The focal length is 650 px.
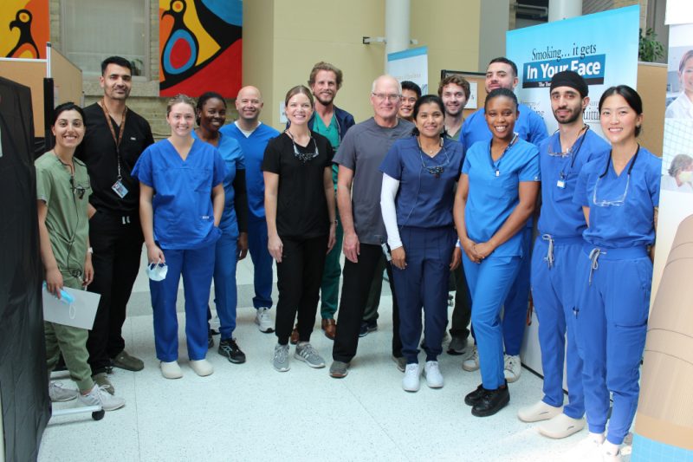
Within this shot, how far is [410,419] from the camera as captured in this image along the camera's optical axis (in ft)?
9.30

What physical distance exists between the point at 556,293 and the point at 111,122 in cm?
218

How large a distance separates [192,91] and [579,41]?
616 cm

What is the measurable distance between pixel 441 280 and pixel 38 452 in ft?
6.02

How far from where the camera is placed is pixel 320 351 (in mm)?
3670

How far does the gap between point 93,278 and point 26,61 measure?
5.41ft

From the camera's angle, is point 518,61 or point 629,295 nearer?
point 629,295

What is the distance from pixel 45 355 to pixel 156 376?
0.85 meters

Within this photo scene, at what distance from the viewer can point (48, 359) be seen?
3.00m

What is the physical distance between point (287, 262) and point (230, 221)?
17.4 inches

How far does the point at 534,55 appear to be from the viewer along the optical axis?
3436 mm

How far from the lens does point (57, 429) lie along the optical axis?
2.65 m

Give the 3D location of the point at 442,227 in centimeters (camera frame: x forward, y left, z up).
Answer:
(305, -45, 2)

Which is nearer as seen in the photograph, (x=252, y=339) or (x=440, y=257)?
(x=440, y=257)

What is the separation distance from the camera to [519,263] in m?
2.87

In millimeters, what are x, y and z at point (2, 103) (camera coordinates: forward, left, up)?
(1899, 1011, 374)

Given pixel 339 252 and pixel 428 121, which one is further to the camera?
pixel 339 252

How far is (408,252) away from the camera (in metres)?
3.08

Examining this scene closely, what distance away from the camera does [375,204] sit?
10.5 ft

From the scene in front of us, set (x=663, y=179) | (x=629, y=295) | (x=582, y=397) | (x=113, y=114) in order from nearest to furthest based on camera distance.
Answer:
(x=663, y=179)
(x=629, y=295)
(x=582, y=397)
(x=113, y=114)

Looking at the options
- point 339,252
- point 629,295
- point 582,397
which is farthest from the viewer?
point 339,252

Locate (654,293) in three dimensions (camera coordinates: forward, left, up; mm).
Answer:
(1991, -948, -192)

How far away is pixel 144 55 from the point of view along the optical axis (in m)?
8.43
